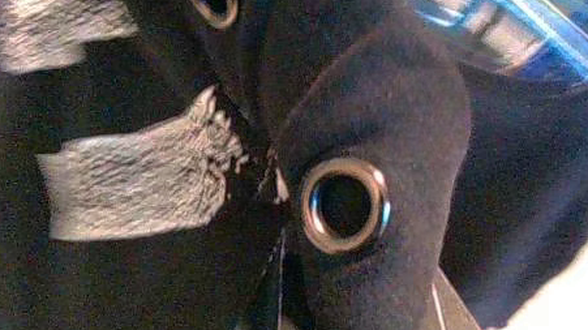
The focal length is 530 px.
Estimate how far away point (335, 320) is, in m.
0.065
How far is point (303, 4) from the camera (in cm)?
7.5
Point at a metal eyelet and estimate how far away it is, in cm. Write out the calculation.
Location: (334, 171)
Edges: (335, 158), (353, 249)
Span in pixels = sqrt((353 - 335)^2 + (249 - 158)^2) = 93 px
Real span ≈ 1.1 cm
Depth = focal length * real span / span in pixels = 530 * 1.1 / 93 = 6.3 cm
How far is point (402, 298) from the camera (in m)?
0.064
